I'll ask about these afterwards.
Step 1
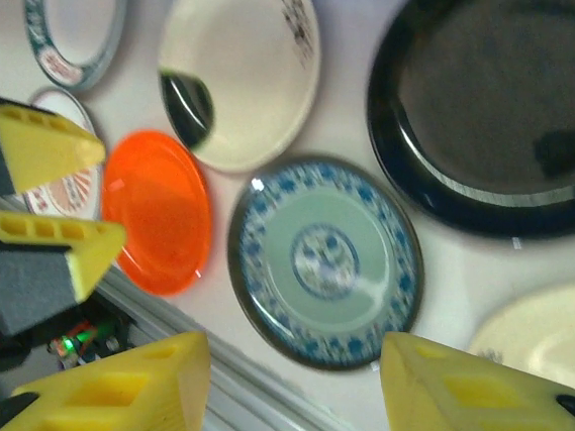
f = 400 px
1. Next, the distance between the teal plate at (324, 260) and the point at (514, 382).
About 21.1 centimeters apart.
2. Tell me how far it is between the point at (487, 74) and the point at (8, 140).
Approximately 26.7 centimeters.
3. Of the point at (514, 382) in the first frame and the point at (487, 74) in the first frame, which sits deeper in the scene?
The point at (487, 74) in the first frame is deeper.
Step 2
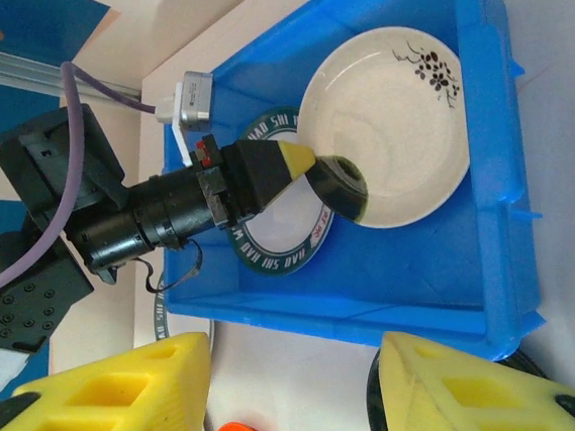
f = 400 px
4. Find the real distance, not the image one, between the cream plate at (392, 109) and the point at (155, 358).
It comes to 28.7 centimeters.
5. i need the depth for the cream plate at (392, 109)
About 31.6 centimeters from the camera.
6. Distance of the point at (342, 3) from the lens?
About 27.7 centimeters.
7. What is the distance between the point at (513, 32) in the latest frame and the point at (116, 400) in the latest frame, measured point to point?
approx 32.0 centimeters
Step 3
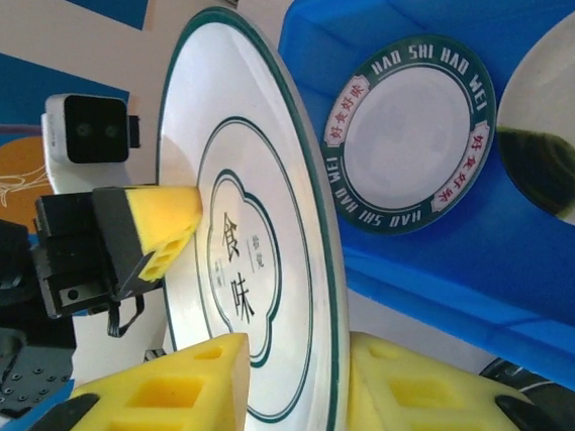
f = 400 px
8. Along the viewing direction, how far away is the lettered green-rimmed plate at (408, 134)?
Roughly 34.8 centimeters from the viewpoint.
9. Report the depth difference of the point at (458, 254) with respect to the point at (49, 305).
Around 9.6 centimeters deeper.
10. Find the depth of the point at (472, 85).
It's 30.5 centimeters away.
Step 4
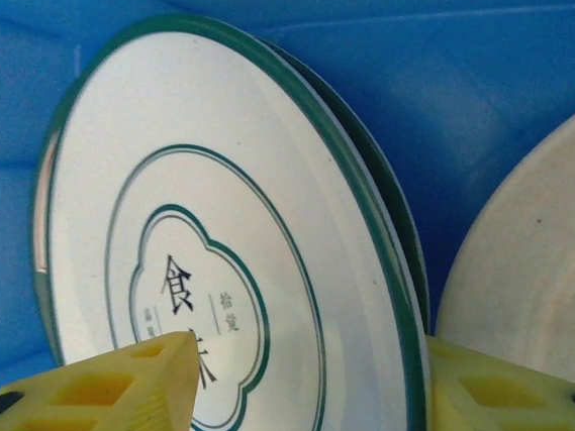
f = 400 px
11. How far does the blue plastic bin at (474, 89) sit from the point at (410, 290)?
About 6.2 centimeters apart.
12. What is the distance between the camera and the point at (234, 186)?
Approximately 9.7 centimeters.
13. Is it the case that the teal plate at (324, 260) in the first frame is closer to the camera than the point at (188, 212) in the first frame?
yes
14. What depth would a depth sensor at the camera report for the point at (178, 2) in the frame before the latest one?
The point at (178, 2) in the frame before the latest one sits about 70.8 centimeters away.
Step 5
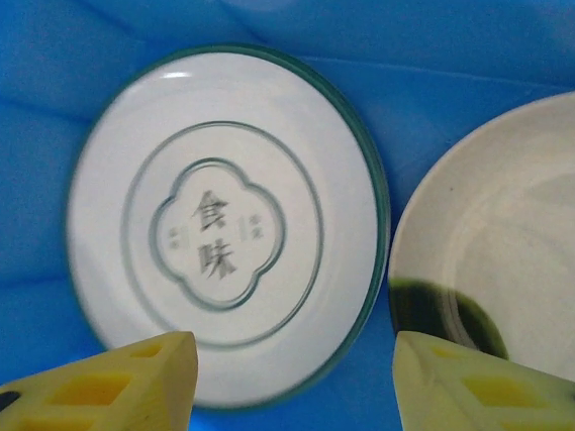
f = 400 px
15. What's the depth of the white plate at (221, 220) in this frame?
About 20.4 centimeters.
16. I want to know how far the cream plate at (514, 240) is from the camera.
The cream plate at (514, 240) sits about 16.4 centimeters away.
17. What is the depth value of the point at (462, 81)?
Depth: 17.2 centimeters.
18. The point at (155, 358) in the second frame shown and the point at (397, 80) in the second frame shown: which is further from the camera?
The point at (397, 80) in the second frame shown sits farther back.
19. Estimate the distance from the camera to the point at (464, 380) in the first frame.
Roughly 7.1 centimeters.
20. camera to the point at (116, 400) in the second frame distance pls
Approximately 7.4 centimeters.
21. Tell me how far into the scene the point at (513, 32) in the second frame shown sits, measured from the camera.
The depth is 27.3 centimeters.
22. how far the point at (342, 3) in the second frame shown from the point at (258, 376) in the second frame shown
I get 39.6 centimeters.
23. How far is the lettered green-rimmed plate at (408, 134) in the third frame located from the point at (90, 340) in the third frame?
Best guess: 68.2 centimeters.
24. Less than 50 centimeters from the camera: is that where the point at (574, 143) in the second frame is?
yes
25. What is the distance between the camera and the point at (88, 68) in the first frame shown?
Depth: 38.6 centimeters.
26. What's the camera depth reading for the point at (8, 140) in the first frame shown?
22.7 centimeters, roughly.
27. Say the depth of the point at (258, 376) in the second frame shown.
Depth: 46.7 centimeters.
